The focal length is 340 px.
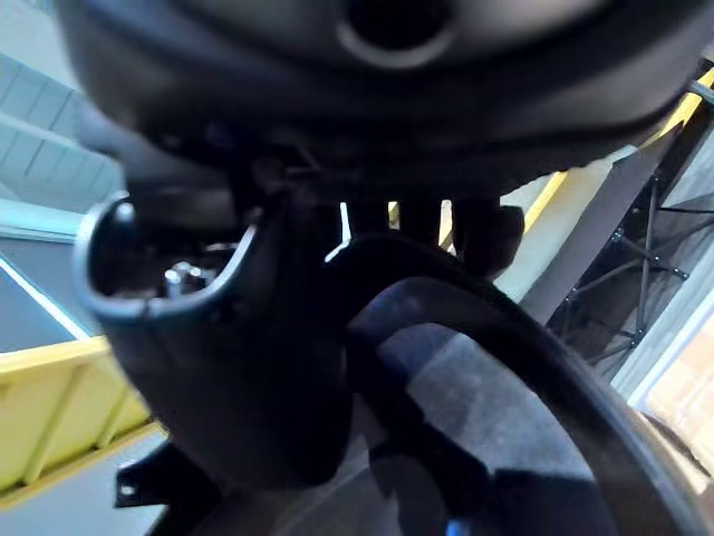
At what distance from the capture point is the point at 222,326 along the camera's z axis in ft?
0.179

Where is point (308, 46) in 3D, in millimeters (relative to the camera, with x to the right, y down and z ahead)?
(-7, -28, 41)

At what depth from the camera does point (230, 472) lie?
7.4cm

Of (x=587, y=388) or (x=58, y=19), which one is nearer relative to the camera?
(x=58, y=19)

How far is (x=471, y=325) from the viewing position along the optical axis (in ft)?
0.266

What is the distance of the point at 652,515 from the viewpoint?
0.180 ft

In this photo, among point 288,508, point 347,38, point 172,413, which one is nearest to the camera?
point 347,38

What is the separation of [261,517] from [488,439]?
0.222 feet

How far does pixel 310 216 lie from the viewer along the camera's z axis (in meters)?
0.072

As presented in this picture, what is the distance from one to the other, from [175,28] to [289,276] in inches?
1.59

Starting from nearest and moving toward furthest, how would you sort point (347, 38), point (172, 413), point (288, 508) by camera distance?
point (347, 38) < point (172, 413) < point (288, 508)

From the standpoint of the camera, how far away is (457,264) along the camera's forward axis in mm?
86

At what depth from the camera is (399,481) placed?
80 millimetres

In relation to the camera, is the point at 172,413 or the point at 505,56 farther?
the point at 172,413

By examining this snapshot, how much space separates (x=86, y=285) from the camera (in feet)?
0.187

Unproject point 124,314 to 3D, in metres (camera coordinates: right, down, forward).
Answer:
(-0.038, 0.006, 0.053)

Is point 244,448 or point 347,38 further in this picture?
point 244,448

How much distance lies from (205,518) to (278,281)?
0.084 m

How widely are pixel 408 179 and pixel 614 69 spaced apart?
0.104ft

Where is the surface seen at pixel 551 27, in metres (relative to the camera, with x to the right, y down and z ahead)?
(0.022, -0.030, 0.040)

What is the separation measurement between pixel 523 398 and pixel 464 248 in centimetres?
5.5

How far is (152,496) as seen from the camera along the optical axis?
10.1cm

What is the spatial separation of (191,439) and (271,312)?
3.3 cm
